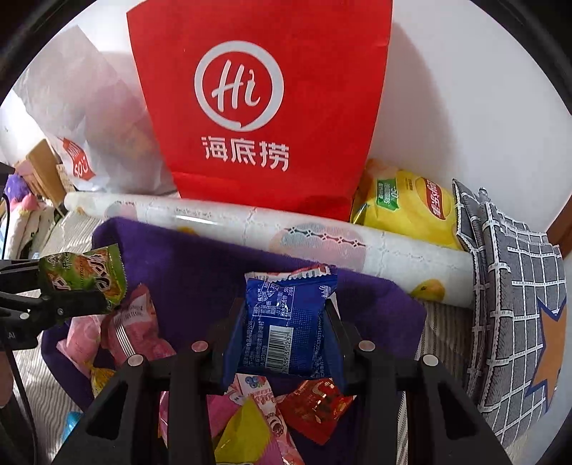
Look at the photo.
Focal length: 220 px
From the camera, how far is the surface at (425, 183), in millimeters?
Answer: 235 mm, roughly.
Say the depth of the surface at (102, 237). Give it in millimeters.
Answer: 205 mm, roughly.
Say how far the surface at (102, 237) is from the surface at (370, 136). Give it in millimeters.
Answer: I get 305 mm.
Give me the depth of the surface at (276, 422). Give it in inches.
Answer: It's 5 in away.
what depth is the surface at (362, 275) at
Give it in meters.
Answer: It's about 0.18 m away.
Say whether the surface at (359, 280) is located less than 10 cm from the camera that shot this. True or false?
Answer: False.
